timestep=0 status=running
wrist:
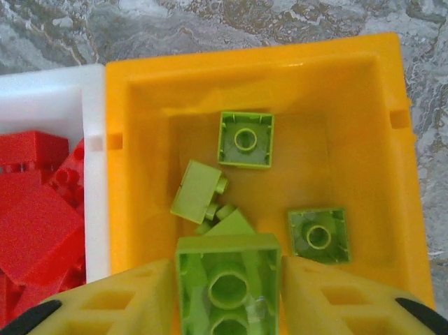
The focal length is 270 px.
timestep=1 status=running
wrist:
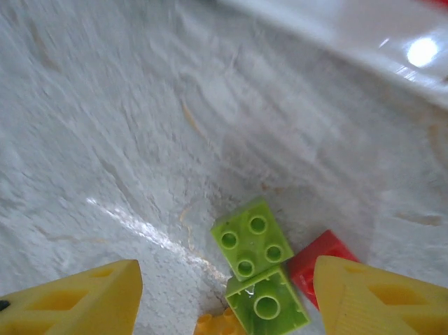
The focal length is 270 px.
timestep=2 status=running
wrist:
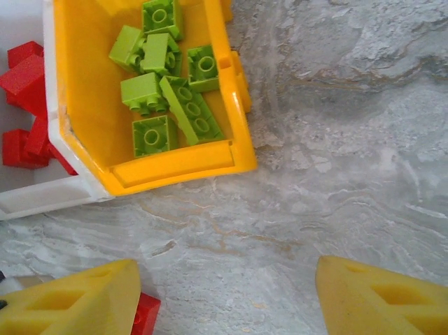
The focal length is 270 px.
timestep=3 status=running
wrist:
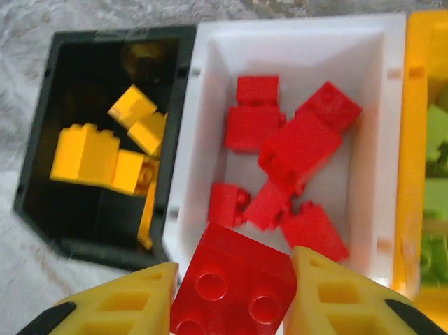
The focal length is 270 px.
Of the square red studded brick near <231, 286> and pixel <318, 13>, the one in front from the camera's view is the square red studded brick near <231, 286>.
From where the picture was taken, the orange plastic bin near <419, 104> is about 13.5 centimetres away.
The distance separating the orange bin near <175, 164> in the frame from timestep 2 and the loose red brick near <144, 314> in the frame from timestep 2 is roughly 12.0 centimetres.
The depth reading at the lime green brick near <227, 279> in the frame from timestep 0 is 9.3 centimetres.
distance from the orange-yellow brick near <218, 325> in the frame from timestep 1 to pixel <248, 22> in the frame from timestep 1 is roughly 16.6 centimetres
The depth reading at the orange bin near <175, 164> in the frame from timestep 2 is 19.9 centimetres.
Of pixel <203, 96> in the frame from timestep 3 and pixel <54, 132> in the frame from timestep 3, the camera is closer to pixel <203, 96> in the frame from timestep 3.
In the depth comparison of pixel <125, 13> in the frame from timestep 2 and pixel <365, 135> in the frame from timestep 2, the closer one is pixel <365, 135> in the frame from timestep 2.
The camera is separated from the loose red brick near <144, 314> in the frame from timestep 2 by 21.0 centimetres.
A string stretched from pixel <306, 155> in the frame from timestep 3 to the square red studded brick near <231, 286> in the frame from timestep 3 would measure 10.6 centimetres.
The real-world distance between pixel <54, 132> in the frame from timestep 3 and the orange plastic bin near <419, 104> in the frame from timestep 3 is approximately 24.0 centimetres.
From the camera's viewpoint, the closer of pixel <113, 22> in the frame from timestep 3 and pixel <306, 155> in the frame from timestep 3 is pixel <306, 155> in the frame from timestep 3.
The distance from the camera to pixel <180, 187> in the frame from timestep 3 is 16.2 centimetres.
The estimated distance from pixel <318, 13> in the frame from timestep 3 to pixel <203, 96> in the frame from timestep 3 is 14.8 centimetres.
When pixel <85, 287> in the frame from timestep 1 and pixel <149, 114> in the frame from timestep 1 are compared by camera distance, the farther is pixel <149, 114> in the frame from timestep 1.
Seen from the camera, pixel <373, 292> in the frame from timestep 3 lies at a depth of 6.5 centimetres.
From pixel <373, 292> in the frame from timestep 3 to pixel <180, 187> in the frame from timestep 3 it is 11.7 centimetres.
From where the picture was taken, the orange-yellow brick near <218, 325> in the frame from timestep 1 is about 14.7 centimetres away.
